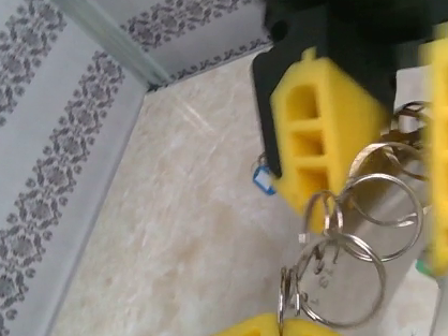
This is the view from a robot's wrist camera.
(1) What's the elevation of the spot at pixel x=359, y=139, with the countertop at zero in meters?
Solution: Its height is 0.238 meters.
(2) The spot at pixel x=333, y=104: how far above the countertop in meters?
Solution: Its height is 0.258 meters.
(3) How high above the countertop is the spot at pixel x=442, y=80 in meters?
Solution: Its height is 0.260 meters.
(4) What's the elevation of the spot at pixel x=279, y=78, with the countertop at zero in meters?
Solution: It's 0.266 meters up.
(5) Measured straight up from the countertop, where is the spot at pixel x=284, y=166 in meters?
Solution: Its height is 0.249 meters.
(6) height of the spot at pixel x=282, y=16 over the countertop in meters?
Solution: It's 0.275 meters up.
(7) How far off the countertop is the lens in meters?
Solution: The camera is at 0.339 meters.
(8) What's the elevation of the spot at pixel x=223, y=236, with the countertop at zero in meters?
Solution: Its height is 0.000 meters.
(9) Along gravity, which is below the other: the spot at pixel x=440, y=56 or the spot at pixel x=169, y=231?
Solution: It's the spot at pixel x=169, y=231.
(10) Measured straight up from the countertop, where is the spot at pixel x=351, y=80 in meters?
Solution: It's 0.251 meters up.
